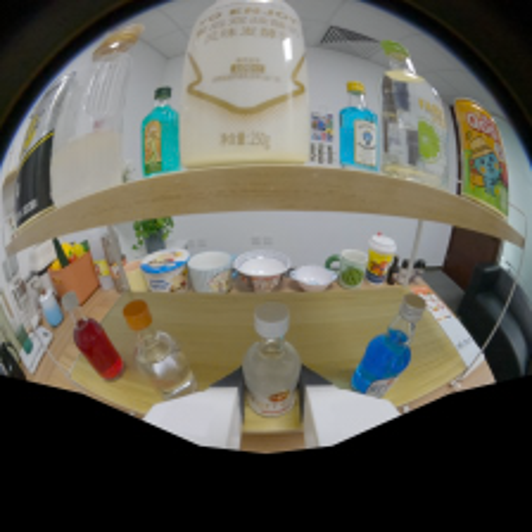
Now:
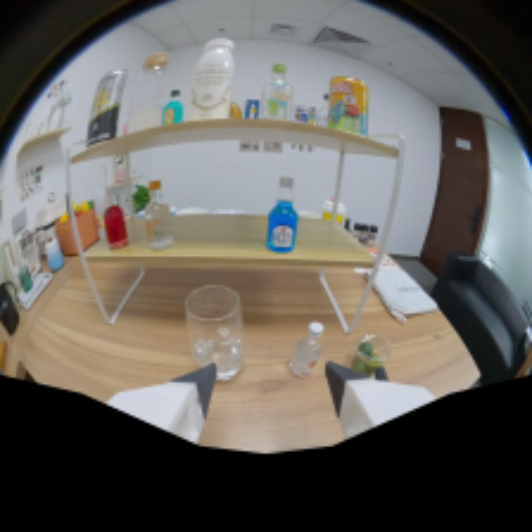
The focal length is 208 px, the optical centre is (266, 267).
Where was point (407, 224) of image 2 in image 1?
[430, 234]
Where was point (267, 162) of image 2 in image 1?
hidden
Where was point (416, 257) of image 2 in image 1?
[440, 267]
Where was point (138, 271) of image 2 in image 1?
hidden
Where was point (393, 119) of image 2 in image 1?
hidden
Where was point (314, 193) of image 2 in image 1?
hidden
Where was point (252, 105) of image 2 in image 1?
hidden
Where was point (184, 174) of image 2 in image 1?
hidden
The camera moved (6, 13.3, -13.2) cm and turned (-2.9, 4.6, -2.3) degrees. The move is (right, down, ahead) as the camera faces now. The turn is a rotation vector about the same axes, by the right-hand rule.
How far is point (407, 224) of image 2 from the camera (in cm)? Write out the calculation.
Same point in image 1: (430, 234)
Lens distortion: too large to triangulate
Estimated depth ≈ 222.4 cm
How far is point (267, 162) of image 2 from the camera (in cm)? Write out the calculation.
Same point in image 1: hidden, so can't triangulate
Estimated depth ≈ 182.6 cm
